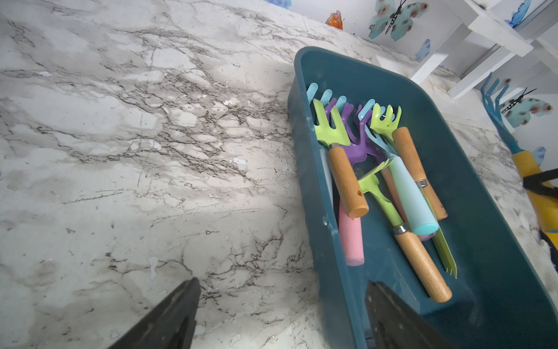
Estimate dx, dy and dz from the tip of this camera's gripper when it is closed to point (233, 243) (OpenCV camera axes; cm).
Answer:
(-4.6, 0.8, 9.0)

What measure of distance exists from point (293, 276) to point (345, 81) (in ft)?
0.870

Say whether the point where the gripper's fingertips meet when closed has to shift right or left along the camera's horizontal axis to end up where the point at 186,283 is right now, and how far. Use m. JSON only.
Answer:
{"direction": "left", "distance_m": 0.043}

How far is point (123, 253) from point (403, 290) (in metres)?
0.280

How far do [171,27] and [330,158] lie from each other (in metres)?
0.291

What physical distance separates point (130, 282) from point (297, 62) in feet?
0.835

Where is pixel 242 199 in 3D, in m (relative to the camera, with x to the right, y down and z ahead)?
(-0.042, 0.021, 0.207)

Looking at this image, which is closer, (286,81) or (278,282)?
(278,282)

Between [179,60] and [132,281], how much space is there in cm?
25.1

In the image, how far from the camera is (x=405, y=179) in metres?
0.233

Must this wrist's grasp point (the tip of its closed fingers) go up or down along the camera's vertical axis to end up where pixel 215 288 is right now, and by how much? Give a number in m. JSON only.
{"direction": "down", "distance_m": 0.037}

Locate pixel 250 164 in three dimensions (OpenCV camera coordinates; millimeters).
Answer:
(-37, -15, 229)

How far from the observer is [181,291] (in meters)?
0.083

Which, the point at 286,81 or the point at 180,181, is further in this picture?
the point at 286,81

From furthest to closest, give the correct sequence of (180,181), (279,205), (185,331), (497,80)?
(497,80), (279,205), (180,181), (185,331)

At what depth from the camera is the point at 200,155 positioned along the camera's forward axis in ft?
0.701

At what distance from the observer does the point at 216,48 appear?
299 millimetres

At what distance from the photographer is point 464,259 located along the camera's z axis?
0.259 m

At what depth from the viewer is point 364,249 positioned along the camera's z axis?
0.742 ft

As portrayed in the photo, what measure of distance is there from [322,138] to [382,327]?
8.01 inches

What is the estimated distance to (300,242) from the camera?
0.682 ft

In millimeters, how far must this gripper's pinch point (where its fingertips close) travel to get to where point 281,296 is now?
99

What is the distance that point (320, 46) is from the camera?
418 mm

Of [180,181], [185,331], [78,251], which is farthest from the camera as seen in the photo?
[180,181]

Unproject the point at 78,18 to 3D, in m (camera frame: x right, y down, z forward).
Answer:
(-0.246, -0.181, 0.237)

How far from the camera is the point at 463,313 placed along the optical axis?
230 millimetres

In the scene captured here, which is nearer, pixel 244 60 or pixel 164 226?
pixel 164 226
